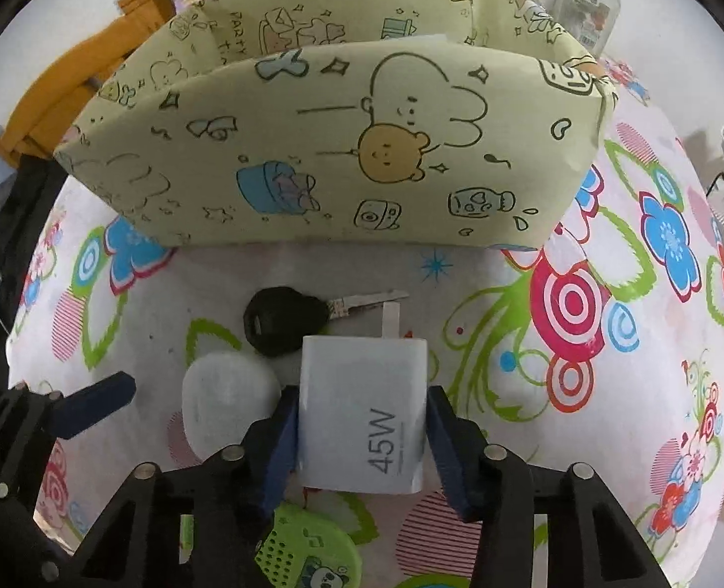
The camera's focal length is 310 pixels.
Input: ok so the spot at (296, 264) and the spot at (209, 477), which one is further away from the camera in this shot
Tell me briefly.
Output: Farther: the spot at (296, 264)
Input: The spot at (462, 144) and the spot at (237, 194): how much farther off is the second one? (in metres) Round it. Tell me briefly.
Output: 0.03 m, approximately.
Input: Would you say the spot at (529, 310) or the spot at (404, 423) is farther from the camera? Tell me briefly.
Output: It would be the spot at (529, 310).
